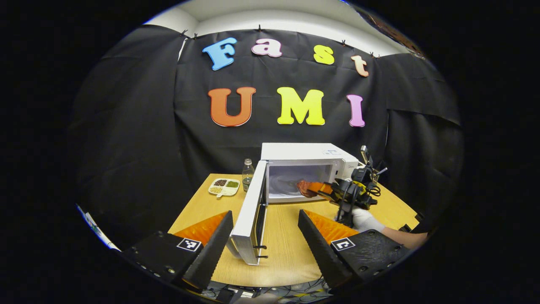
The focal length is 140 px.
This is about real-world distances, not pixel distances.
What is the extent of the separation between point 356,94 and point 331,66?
1.051 feet

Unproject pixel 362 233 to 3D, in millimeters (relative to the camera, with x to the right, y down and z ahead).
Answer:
(74, 72, 69)

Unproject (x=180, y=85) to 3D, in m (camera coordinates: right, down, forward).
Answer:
(-0.591, -0.522, 0.648)

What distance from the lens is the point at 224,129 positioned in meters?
0.791

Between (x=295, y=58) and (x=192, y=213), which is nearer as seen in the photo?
(x=192, y=213)

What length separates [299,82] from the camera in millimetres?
784

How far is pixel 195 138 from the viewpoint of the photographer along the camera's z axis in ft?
2.512

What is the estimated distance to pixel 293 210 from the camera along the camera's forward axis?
50.7 cm

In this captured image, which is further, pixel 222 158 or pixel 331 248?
pixel 222 158

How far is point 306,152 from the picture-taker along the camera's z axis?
54.2 centimetres

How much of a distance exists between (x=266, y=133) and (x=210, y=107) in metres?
0.408

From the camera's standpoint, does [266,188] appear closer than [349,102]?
Yes

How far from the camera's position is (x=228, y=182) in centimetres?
67.6

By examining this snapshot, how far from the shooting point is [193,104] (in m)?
0.711

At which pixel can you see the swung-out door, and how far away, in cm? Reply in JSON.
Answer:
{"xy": [251, 215], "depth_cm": 20.4}

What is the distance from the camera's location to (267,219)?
0.454 metres

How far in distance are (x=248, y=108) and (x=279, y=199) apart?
2.025 ft

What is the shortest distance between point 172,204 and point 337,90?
1497 mm
